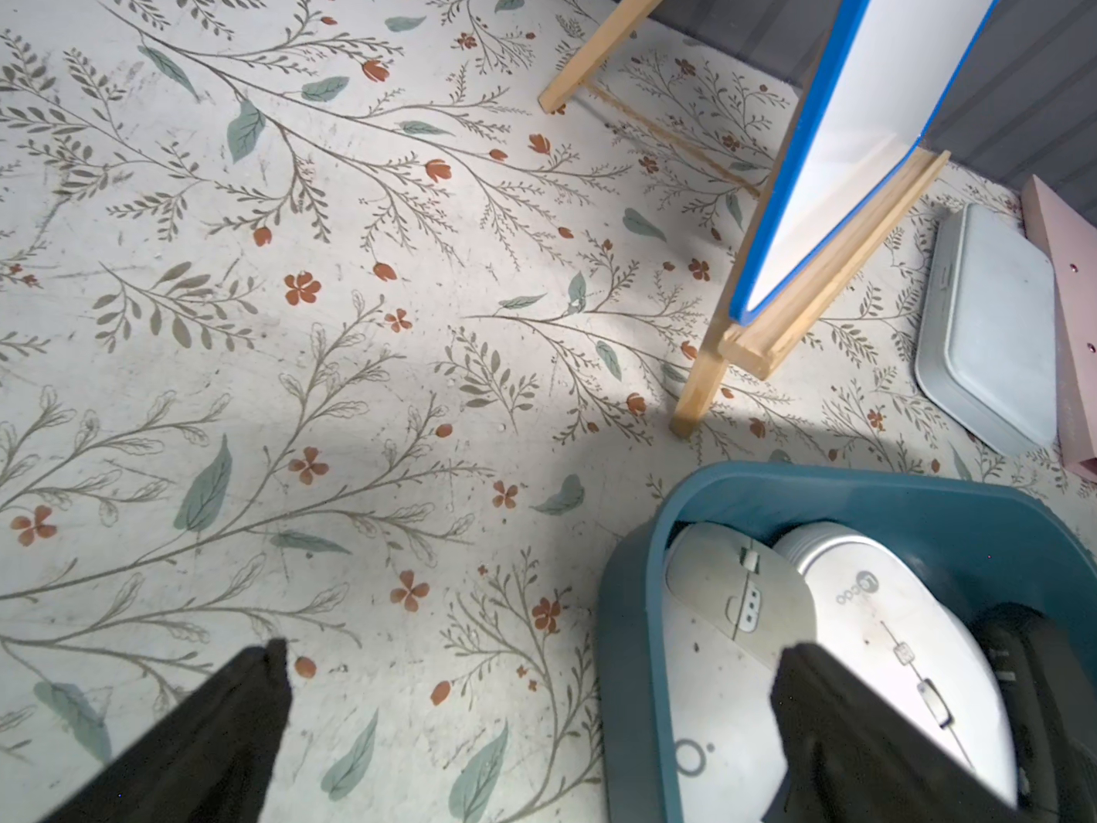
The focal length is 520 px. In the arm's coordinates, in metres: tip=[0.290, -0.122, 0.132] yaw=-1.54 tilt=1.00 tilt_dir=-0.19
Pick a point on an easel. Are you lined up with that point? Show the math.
Easel: at (753, 346)
Going straight down, the gripper lands at: (422, 673)
Offset right in the image ≈ 0.105 m
Offset up in the image ≈ 0.103 m
Image right, in the arm's axes = (cos(yaw), sin(yaw)) = (cos(-1.54), sin(-1.54)) = (0.031, -1.000)
Image up, in the arm's axes = (-sin(yaw), cos(yaw)) = (1.000, 0.031)
Move = offset right × image right + offset up × image up = 0.105 × (0.031, -1.000) + 0.103 × (1.000, 0.031) = (0.106, -0.102) m
New position = tip + move = (0.290, -0.122) + (0.106, -0.102) = (0.396, -0.224) m
Length of the move = √(0.106² + (-0.102)²) = 0.147 m
Lined up (within 0.02 m)? 0.147 ≥ 0.02, so no
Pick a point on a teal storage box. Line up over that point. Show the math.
Teal storage box: at (985, 545)
Going straight down, the gripper lands at: (422, 673)
Offset right in the image ≈ 0.277 m
Offset up in the image ≈ 0.052 m
Image right, in the arm's axes = (cos(yaw), sin(yaw)) = (cos(-1.54), sin(-1.54)) = (0.031, -1.000)
Image up, in the arm's axes = (-sin(yaw), cos(yaw)) = (1.000, 0.031)
Move = offset right × image right + offset up × image up = 0.277 × (0.031, -1.000) + 0.052 × (1.000, 0.031) = (0.061, -0.275) m
New position = tip + move = (0.290, -0.122) + (0.061, -0.275) = (0.351, -0.397) m
Length of the move = √(0.061² + (-0.275)²) = 0.282 m
Lined up before moving (within 0.02 m)? 0.282 ≥ 0.02, so no
